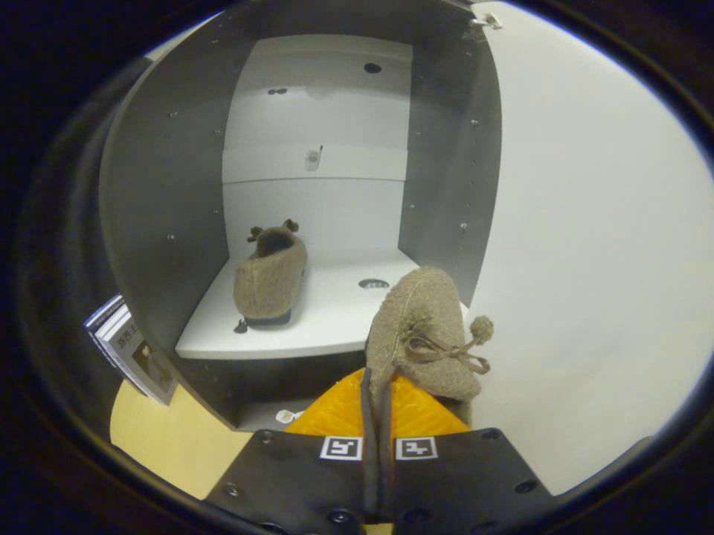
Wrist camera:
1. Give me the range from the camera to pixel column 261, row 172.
around 39.3 cm
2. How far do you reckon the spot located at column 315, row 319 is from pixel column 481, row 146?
around 30.7 cm
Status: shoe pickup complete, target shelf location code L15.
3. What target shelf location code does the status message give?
The target shelf location code is L15.
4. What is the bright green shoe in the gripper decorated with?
The shoe is brownish-beige, not green; it has a bow and pom-poms.
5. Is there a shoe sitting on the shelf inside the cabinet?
Yes, there is one.
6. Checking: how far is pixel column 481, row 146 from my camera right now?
around 23.2 cm
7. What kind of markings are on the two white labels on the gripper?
They have black-and-white square patterns, like printed fiducial markers.
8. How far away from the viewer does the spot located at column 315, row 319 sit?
around 26.2 cm
